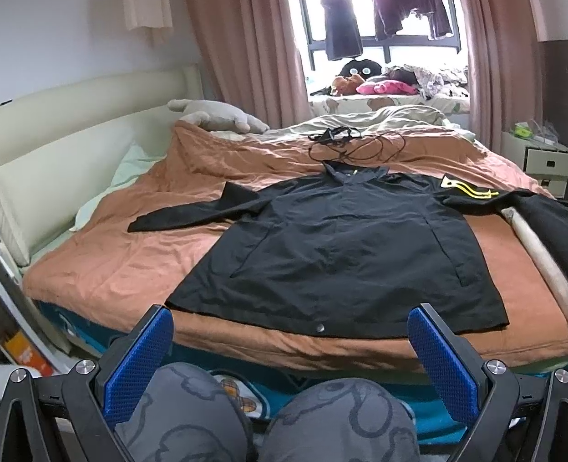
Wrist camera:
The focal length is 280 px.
Distance (the surface at x=284, y=19, the surface at x=302, y=104) (inches) ... 25
depth to the surface at x=494, y=116 (inches) ... 55
farther from camera (the surface at x=284, y=19 vs the surface at x=86, y=164) ... surface at x=284, y=19
the surface at x=441, y=362 distance from viewpoint (inches) ... 3
the surface at x=101, y=43 depth (from camera) (inches) ... 46
